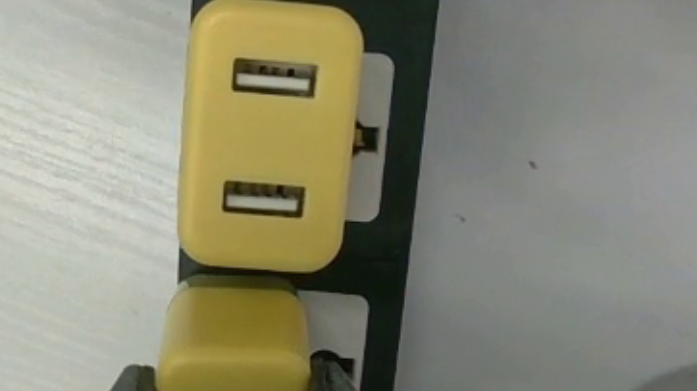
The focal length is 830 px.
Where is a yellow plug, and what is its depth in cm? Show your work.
Pixel: (274, 58)
Edge pixels: (256, 267), (280, 3)
Apparent size = sqrt((280 - 256)**2 + (267 - 3)**2) = 265 px
Real size ~ 3.9 cm
Depth = focal length * real size / apparent size = 830 * 3.9 / 265 = 12.2 cm
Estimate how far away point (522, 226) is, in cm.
20.0
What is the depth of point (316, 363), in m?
0.141
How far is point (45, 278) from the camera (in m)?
0.213
